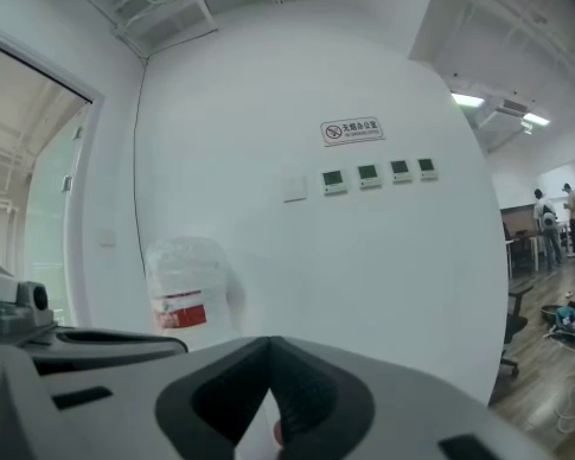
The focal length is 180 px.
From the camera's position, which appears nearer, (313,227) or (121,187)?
(313,227)

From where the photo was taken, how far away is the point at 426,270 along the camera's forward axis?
0.576m

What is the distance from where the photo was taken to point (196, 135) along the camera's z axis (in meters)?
0.781

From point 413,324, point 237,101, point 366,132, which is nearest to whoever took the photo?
point 413,324

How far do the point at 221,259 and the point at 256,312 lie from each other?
0.265 m

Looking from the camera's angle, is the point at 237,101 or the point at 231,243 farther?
the point at 237,101

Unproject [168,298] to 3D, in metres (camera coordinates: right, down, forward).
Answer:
(-0.327, 0.185, 0.409)

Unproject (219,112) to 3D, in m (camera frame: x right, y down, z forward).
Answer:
(-0.322, -0.602, 0.788)

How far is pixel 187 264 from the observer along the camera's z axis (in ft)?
1.434

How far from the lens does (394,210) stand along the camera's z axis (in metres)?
0.624

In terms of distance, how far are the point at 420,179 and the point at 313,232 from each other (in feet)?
1.572

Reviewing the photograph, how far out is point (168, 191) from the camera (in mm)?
751

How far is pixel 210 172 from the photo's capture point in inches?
28.93

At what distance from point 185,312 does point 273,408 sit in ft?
1.912

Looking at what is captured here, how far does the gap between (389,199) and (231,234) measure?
24.08 inches

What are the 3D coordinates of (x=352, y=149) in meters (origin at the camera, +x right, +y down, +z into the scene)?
(0.259, -0.316, 0.676)

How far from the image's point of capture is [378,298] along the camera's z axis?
58.3cm

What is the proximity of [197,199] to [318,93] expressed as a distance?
28.92 inches

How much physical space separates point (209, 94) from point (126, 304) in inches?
49.14

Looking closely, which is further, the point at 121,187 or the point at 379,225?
the point at 121,187

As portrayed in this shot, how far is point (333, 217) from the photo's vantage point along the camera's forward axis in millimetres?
645

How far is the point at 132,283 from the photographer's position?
704 millimetres

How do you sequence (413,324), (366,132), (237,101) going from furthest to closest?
(237,101), (366,132), (413,324)
